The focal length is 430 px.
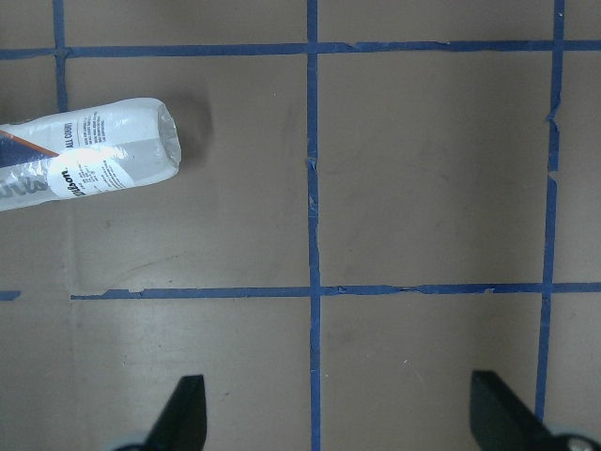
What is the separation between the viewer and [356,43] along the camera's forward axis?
41.4 centimetres

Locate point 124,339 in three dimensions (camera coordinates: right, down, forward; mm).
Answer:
(-188, 121, 449)

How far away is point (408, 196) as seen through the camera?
431 mm

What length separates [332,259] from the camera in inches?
17.27

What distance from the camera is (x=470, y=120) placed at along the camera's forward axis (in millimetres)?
423

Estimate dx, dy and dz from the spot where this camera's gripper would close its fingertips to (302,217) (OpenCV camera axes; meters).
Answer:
(-0.014, -0.065, 0.274)

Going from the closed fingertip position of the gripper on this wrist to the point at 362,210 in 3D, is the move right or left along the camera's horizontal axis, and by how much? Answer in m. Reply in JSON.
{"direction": "right", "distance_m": 0.046}

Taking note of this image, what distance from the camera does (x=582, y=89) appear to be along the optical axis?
41.9 centimetres

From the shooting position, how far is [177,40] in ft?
1.359

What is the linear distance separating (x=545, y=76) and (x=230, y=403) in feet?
1.495

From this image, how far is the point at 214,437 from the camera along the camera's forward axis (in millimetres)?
461

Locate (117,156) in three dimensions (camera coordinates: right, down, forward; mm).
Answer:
(-155, -54, 357)

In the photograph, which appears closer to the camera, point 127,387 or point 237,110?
point 237,110

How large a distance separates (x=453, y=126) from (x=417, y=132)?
0.116 feet

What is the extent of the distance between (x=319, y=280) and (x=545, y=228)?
0.761 feet

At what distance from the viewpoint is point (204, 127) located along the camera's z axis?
424 mm

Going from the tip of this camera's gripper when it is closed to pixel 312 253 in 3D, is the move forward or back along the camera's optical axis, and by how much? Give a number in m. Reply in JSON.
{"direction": "forward", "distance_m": 0.278}

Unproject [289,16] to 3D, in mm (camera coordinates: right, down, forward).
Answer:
(-16, -195, 411)

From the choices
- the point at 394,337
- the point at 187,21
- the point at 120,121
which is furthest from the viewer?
the point at 394,337

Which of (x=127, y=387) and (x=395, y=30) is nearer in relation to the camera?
(x=395, y=30)

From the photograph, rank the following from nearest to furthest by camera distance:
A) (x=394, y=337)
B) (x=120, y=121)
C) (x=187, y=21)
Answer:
(x=120, y=121) < (x=187, y=21) < (x=394, y=337)

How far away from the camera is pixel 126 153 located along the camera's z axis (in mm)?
357

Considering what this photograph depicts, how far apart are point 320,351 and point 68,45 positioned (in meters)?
0.391

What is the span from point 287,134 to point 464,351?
0.286 meters

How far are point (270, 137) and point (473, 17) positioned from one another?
0.224m

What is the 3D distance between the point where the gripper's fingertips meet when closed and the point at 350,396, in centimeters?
32.2

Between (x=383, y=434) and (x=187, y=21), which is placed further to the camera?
(x=383, y=434)
